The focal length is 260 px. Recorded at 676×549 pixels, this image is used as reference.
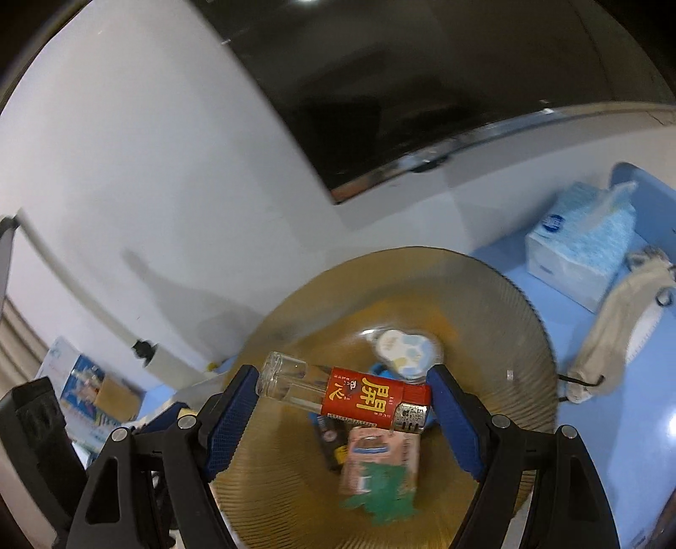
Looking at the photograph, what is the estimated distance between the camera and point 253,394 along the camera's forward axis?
0.107 m

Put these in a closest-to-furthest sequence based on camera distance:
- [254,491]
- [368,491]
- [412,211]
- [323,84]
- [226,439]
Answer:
1. [226,439]
2. [323,84]
3. [368,491]
4. [254,491]
5. [412,211]

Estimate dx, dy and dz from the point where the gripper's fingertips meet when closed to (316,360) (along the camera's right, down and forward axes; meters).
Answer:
(-0.027, 0.031, 0.147)

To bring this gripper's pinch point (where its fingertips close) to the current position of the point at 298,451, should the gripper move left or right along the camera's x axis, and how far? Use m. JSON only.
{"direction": "left", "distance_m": 0.039}

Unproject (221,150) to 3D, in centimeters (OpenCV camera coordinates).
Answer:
(-11.5, -14.3, 20.0)

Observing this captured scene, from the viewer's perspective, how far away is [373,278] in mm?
260

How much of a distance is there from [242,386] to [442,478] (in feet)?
0.456

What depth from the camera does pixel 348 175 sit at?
0.452 ft

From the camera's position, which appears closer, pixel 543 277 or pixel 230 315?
pixel 543 277

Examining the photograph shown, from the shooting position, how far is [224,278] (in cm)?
30.0

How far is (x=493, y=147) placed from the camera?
0.703ft

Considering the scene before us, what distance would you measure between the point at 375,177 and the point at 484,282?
110 mm

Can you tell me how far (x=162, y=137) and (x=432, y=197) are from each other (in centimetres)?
29.6

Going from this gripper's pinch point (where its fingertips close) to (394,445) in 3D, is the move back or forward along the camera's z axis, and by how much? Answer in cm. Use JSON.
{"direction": "forward", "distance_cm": 2.5}

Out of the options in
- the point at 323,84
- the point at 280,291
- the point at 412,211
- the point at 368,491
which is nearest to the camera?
the point at 323,84

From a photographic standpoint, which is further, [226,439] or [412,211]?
[412,211]

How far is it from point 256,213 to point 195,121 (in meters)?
0.122

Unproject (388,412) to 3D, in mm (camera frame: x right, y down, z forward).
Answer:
(21, 50, 104)

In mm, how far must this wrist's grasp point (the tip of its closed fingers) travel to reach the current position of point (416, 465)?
87

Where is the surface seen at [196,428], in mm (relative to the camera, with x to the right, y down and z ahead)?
(-50, 45, 71)

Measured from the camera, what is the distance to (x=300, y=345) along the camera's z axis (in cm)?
28.3

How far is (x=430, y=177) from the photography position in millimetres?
243

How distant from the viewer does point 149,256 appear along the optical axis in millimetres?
261

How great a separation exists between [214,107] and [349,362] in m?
0.286

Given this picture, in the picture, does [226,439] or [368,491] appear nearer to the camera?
[226,439]

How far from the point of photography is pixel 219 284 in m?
0.305

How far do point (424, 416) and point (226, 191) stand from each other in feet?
0.846
